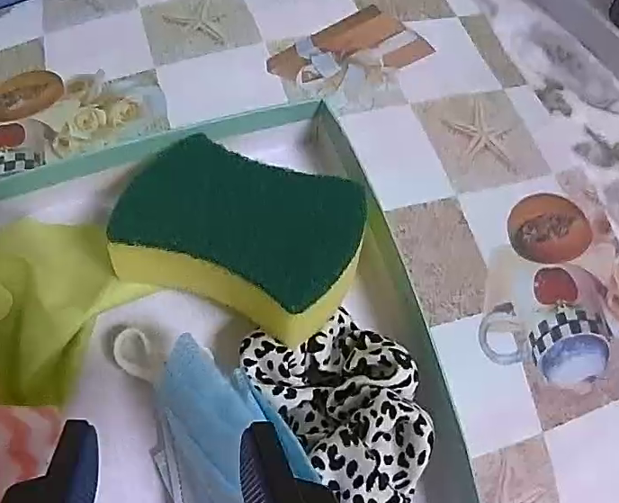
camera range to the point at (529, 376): 24.1 centimeters
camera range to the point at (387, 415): 18.1 centimeters
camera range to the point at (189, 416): 18.3 centimeters
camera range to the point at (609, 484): 22.0 centimeters
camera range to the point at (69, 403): 21.5 centimeters
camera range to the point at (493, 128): 30.0 centimeters
